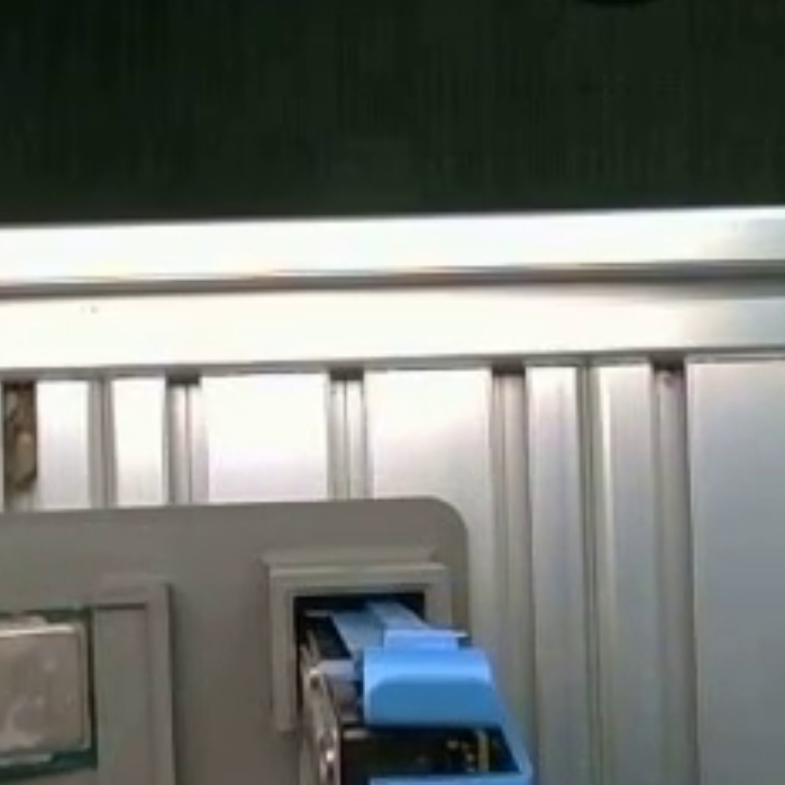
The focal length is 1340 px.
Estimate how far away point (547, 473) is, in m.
0.328
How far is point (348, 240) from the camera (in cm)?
32.4
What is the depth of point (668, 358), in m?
0.331
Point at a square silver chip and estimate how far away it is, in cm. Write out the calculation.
Position in the image: (18, 668)
Endpoints: (16, 618), (16, 766)
Size in pixels = 766 - 618 = 148 px
True size ≈ 3.4 cm
Depth = focal length · true size / size in pixels = 1340 · 3.4 / 148 = 30.8 cm
